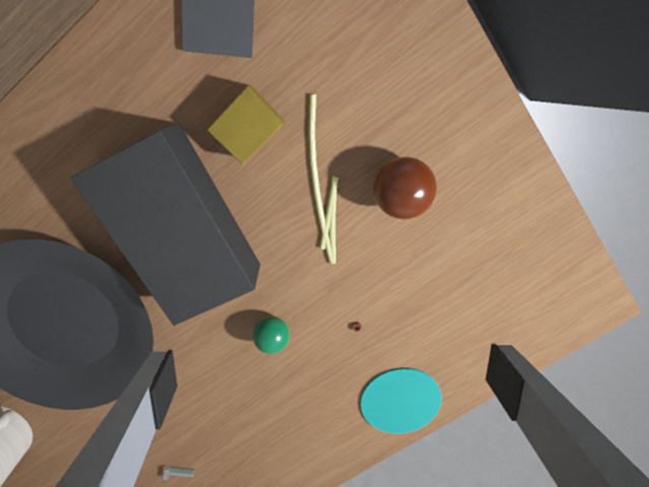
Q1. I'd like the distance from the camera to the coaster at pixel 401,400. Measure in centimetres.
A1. 50.9 centimetres

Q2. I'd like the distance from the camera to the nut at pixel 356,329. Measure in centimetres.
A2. 47.2 centimetres

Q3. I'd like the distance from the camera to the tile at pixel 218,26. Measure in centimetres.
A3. 35.2 centimetres

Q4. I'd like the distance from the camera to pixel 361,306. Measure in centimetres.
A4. 46.5 centimetres

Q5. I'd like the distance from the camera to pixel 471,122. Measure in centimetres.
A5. 39.9 centimetres

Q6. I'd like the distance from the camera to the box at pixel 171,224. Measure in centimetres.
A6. 35.8 centimetres

